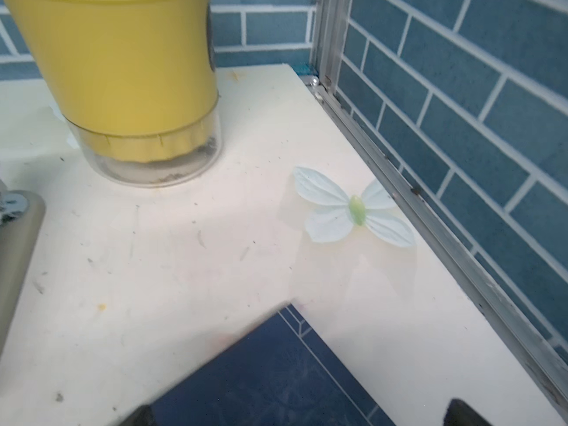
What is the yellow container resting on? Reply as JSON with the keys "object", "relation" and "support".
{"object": "yellow container", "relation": "on", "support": "white surface"}

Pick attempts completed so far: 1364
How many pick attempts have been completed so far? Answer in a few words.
1364 pick attempts

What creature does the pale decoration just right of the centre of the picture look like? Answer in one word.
butterfly

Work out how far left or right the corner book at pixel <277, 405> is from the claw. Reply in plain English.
Best guess: 0.7 centimetres left.

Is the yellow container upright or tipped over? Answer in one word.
upright

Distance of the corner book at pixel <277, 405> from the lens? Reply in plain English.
Approximately 14.0 centimetres.

